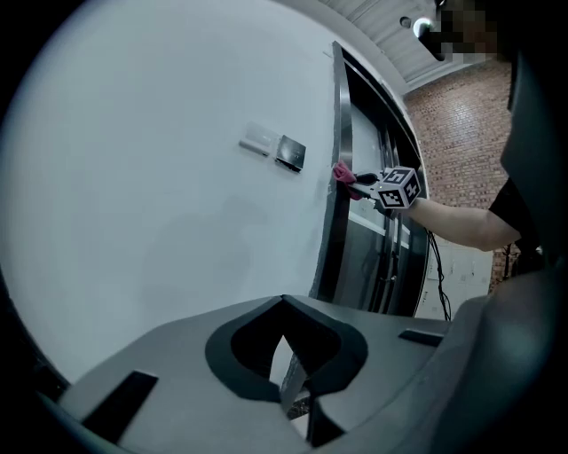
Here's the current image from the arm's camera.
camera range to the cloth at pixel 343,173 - 14.1 inches
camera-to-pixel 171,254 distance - 8.8 inches
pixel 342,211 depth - 15.1 inches
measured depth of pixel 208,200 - 10.3 inches
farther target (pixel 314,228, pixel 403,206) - pixel 314,228
